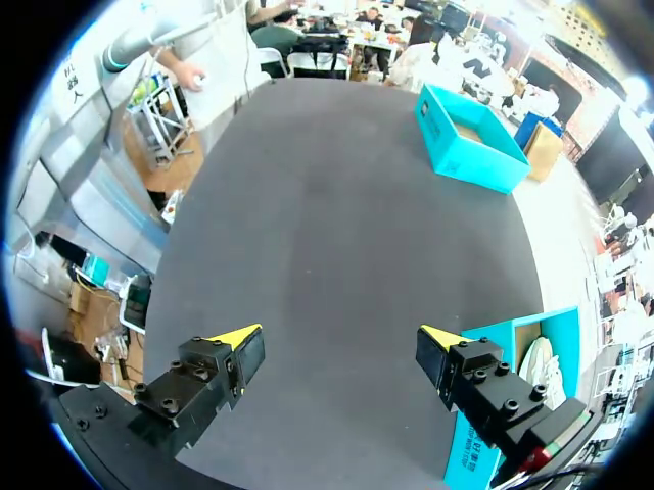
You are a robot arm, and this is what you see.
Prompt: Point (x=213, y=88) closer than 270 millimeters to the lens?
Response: Nope

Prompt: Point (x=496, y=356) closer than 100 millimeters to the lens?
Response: Yep

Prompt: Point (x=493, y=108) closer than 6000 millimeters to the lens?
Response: Yep

